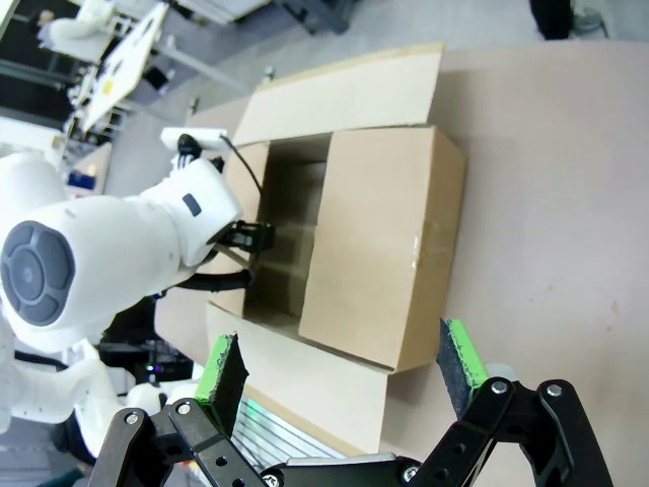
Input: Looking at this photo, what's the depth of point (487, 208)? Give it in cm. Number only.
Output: 40.2
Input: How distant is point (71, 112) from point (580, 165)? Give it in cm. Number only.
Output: 568.4
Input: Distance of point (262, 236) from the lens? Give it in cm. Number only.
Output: 42.4
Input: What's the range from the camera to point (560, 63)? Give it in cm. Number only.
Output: 34.4
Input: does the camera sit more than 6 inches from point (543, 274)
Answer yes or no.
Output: Yes
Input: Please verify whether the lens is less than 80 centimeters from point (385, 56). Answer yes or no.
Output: Yes
